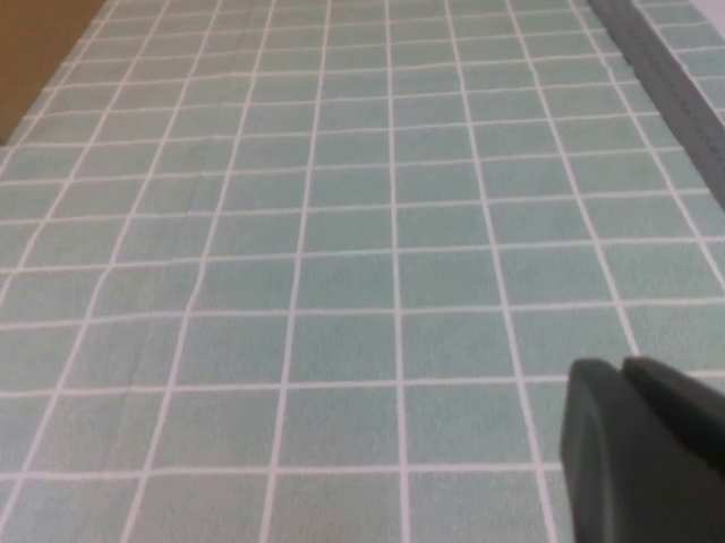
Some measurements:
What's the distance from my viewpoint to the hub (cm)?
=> not in the image
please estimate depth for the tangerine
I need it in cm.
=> no tangerine in view
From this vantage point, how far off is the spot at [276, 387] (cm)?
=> 28.9 cm
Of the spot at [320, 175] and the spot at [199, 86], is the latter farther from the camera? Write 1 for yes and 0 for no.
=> 1
